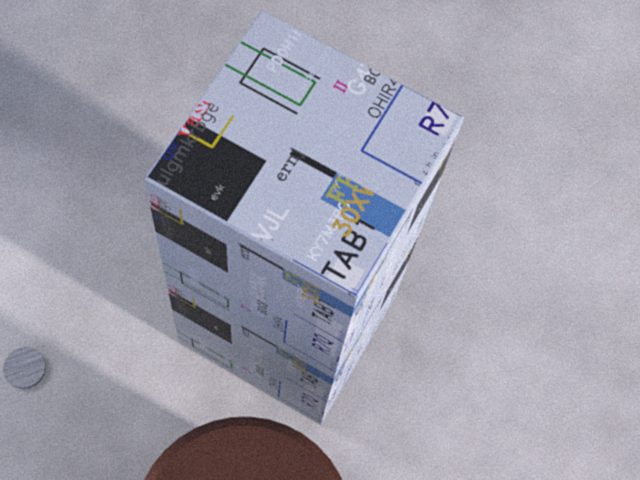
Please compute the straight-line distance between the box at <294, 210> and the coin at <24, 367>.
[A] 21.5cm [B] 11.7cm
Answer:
[A]
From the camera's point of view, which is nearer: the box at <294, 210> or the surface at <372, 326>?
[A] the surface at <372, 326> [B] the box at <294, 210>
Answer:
[B]
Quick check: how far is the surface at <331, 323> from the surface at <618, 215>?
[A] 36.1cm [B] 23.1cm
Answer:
[B]
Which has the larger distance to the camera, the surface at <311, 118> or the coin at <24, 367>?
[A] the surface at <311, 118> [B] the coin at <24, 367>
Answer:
[B]
